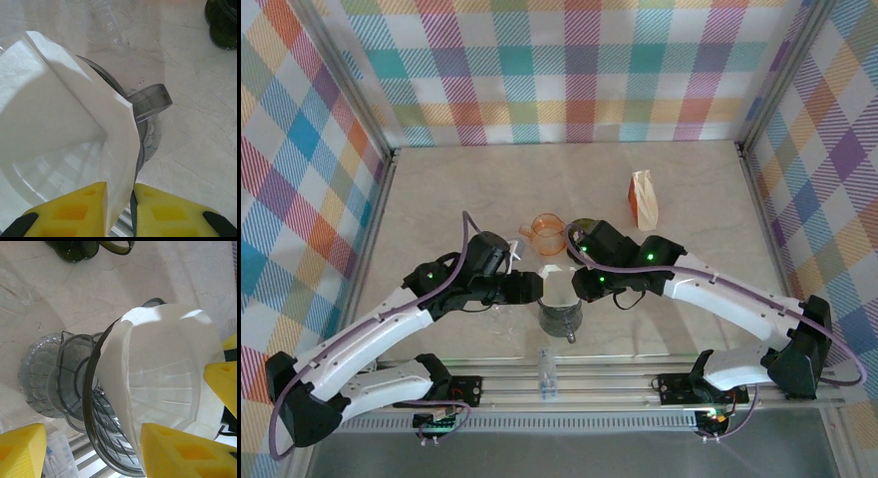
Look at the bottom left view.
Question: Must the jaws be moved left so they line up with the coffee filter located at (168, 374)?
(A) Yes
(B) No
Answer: B

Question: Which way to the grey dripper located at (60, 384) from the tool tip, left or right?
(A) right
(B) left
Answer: B

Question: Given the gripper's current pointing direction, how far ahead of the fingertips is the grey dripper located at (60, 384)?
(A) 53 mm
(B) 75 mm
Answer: B

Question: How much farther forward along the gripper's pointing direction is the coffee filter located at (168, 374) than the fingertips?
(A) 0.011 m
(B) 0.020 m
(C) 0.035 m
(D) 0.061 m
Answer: D

